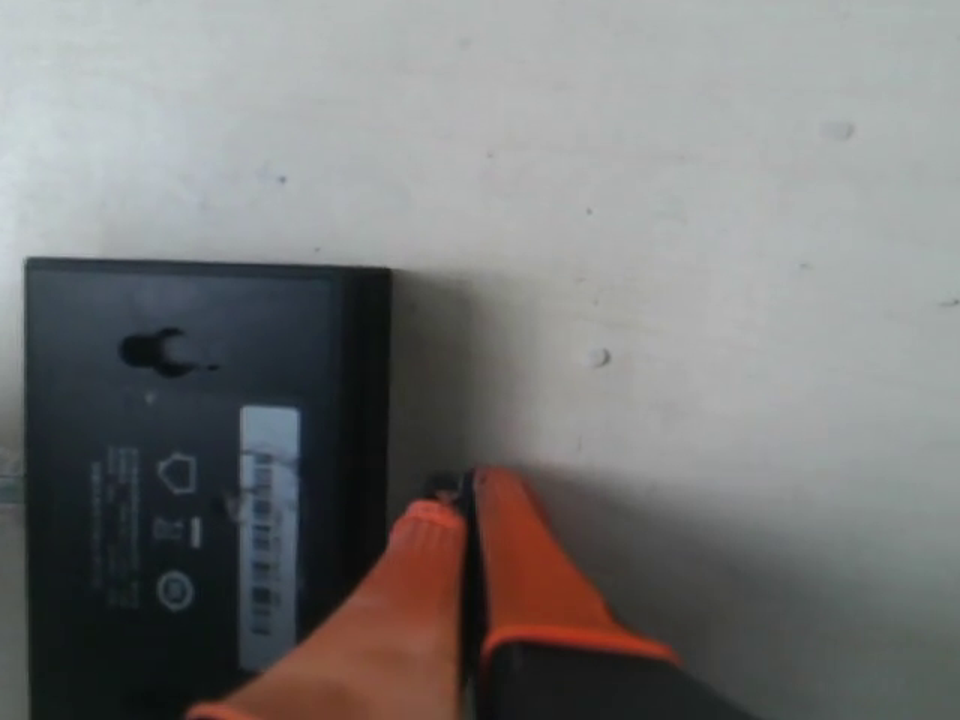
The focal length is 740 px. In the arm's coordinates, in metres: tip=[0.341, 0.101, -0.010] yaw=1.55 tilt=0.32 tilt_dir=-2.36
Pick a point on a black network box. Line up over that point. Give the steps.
Black network box: at (207, 398)
Going straight down, the gripper lands at: (485, 505)
Gap right in the image ~ -0.035 m
Gap up in the image ~ 0.023 m
Image right, in the arm's axes = (cos(yaw), sin(yaw)) = (cos(1.55), sin(1.55)) = (0.021, 1.000)
Image up, in the arm's axes = (-sin(yaw), cos(yaw)) = (-1.000, 0.021)
Move = gap right * image right + gap up * image up = -0.035 * (0.021, 1.000) + 0.023 * (-1.000, 0.021) = (-0.024, -0.035) m
New position = tip + move = (0.341, 0.101) + (-0.024, -0.035) = (0.317, 0.066) m
Distance to move = sqrt((-0.024)**2 + (-0.035)**2) = 0.042 m
Lined up to begin with (within 0.02 m)? 0.042 >= 0.02, so no
